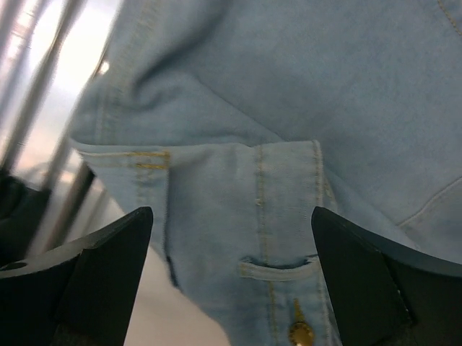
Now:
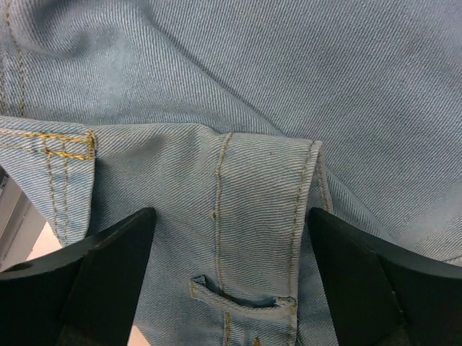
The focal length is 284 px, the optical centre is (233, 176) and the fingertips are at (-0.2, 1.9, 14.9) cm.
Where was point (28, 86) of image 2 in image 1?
[119, 129]
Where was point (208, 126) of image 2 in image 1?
[241, 143]
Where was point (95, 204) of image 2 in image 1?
[171, 201]
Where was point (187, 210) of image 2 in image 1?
[236, 202]
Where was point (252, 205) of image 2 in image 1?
[282, 192]
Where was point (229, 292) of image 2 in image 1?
[271, 262]
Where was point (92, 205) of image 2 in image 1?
[168, 202]
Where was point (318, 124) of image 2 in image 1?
[309, 133]
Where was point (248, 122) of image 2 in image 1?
[266, 138]
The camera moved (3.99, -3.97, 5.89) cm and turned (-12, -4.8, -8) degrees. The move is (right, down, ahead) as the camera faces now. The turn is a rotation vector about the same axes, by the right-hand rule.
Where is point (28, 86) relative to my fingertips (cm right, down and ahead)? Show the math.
In image 1: (119, 129)
Lens distortion: small
With the camera's turn undone = (119, 129) rotated by (12, 4.8, 8) degrees = (152, 53)
Parallax in x = 152 - 28 = 124 px
Pixels from centre = 152 - 233 = -81 px
Depth = (focal length * move right - pixels from centre * move ahead) / parallax = (284 * 3.99 - (-81) * 5.89) / 124 = (1133.16 - (-477.09)) / 124 = 1610.25 / 124 = 13.0 cm
Right of the camera ≈ -9.6 cm
Down from the camera ≈ -4.2 cm
Offset = (right, down, depth) - fingertips = (-9.6, -4.2, 13.0) - (-0.2, 1.9, 14.9) = (-9.4, -6.1, -1.9) cm
Between the fingers? no
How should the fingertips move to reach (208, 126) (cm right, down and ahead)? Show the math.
In image 1: (241, 143)
Lens distortion: small
With the camera's turn undone = (241, 143) rotated by (12, 4.8, 8) degrees = (275, 83)
Parallax in x = 275 - 208 = 67 px
Pixels from centre = 275 - 233 = 42 px
Depth = (focal length * move right - pixels from centre * move ahead) / parallax = (284 * 3.99 - 42 * 5.89) / 67 = (1133.16 - 247.38) / 67 = 885.78 / 67 = 13.2 cm
Right of the camera = (x - centre x) * depth / focal length = (208 - 233) * 13.2 / 284 = -1.2 cm
Down from the camera = (y - centre y) * depth / focal length = (126 - 176) * 13.2 / 284 = -2.3 cm
Offset = (right, down, depth) - fingertips = (-1.2, -2.3, 13.2) - (-0.2, 1.9, 14.9) = (-1.0, -4.2, -1.7) cm
Between the fingers? no
